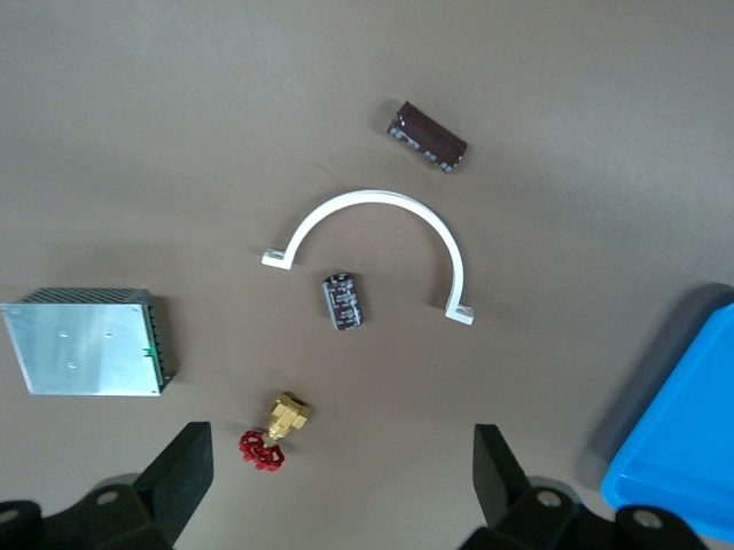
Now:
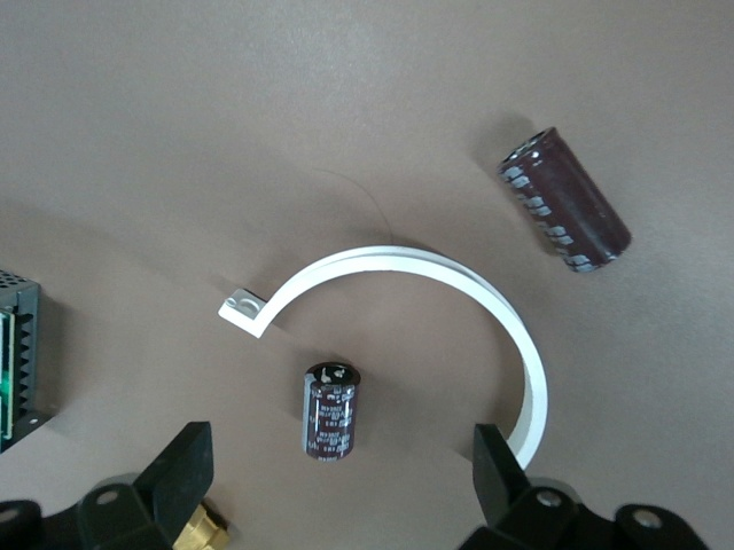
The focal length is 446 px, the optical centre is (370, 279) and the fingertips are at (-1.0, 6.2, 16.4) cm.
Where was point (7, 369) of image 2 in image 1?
[150, 340]
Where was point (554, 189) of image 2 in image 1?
[417, 133]
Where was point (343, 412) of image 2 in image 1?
[350, 296]
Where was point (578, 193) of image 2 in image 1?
[429, 131]
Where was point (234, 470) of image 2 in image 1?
[299, 366]
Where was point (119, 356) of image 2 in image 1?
[207, 318]
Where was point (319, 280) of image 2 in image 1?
[312, 225]
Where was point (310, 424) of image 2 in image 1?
[334, 310]
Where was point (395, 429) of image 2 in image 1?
[385, 302]
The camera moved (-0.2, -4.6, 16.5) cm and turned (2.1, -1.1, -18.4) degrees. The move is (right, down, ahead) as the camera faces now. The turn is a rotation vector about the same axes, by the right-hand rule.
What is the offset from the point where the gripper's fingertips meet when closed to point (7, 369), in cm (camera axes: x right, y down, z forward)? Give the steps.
In image 1: (150, 340)
Lens distortion: small
Without the rotation = (150, 340) rotated by (-2.1, 1.1, 18.4) degrees = (149, 285)
Parallax in x = 149 - 7 = 142 px
Pixels from centre = 149 - 370 = -221 px
Depth = (focal length · move right - pixels from centre · move ahead) / parallax = (446 · (-0.2) - (-221) · 16.5) / 142 = (-89.2 - (-3646.5)) / 142 = 3557.3 / 142 = 25.1 cm
Right of the camera ≈ -20.7 cm
Down from the camera ≈ 5.1 cm
Offset = (right, down, depth) - fingertips = (-20.7, 5.1, 25.1) - (-1.0, 6.2, 16.4) = (-19.7, -1.1, 8.7) cm
Between the fingers? no
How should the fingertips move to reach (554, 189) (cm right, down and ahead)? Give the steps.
In image 1: (417, 133)
Lens distortion: small
Without the rotation = (417, 133) rotated by (-2.1, 1.1, 18.4) degrees = (466, 174)
Parallax in x = 466 - 554 = -88 px
Pixels from centre = 466 - 370 = 96 px
Depth = (focal length · move right - pixels from centre · move ahead) / parallax = (446 · (-0.2) - 96 · 16.5) / (-88) = (-89.2 - 1584) / (-88) = -1673.2 / (-88) = 19.0 cm
Right of the camera = (x - centre x) · depth / focal length = (554 - 370) · 19.0 / 446 = 7.8 cm
Down from the camera = (y - centre y) · depth / focal length = (189 - 279) · 19.0 / 446 = -3.8 cm
Offset = (right, down, depth) - fingertips = (7.8, -3.8, 19.0) - (-1.0, 6.2, 16.4) = (8.8, -10.0, 2.6) cm
Between the fingers? no
